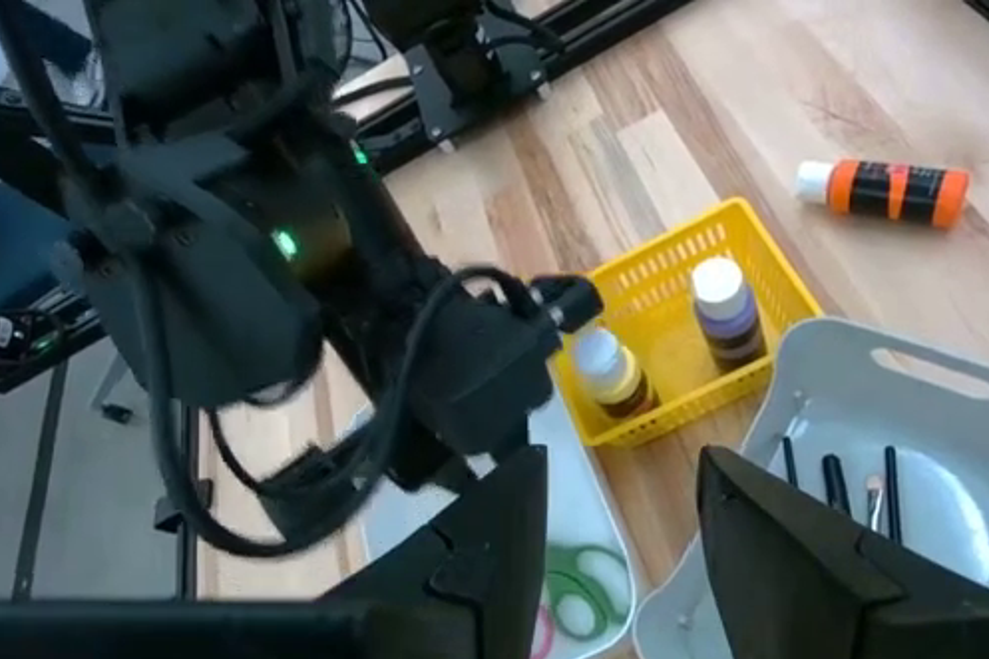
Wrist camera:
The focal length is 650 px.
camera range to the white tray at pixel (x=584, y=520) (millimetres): 412
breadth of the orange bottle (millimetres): 32
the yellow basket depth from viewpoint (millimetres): 439
